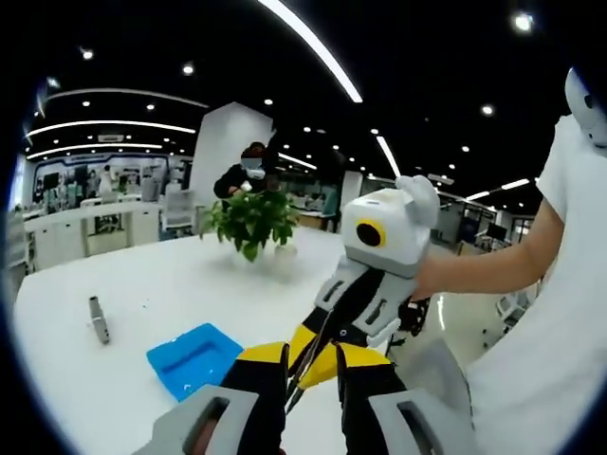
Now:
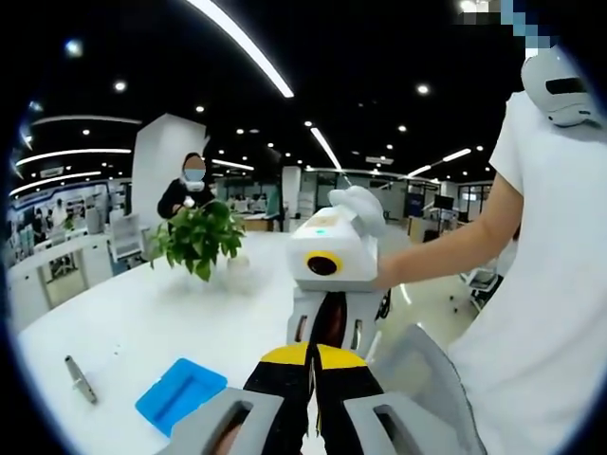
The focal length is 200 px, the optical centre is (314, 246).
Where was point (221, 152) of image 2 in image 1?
[286, 146]
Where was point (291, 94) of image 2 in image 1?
[360, 99]
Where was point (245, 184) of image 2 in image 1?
[306, 182]
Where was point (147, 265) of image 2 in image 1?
[195, 237]
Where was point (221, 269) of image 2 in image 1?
[268, 254]
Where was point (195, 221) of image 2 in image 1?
[252, 204]
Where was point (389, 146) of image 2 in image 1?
[451, 166]
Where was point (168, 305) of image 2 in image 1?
[208, 276]
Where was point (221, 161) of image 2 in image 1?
[285, 155]
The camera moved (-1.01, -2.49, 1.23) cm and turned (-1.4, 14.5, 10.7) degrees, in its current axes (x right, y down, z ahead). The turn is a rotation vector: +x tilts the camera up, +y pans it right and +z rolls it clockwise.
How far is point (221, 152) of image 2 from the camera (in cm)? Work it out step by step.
Same point in image 1: (286, 146)
Lens distortion: too large to triangulate
Depth by eye ≈ 442.0 cm
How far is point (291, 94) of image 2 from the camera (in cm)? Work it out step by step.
Same point in image 1: (360, 99)
Lens distortion: too large to triangulate
Depth by eye ≈ 211.7 cm
